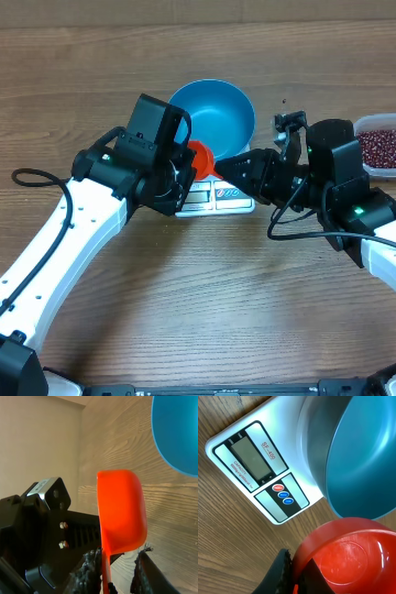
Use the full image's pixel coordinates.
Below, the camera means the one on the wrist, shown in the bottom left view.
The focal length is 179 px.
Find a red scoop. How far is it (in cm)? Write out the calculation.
Location: (121, 506)
Endpoints: (100, 532), (147, 529)
Span in the image = √((147 − 100)² + (532 − 529)²) = 47 px
True span ≈ 3.0 cm
Depth = focal length × true span / span in the image = 179 × 3.0 / 47 = 11.4 cm
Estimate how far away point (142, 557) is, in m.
0.08
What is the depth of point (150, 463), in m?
0.38
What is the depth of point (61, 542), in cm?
12.8
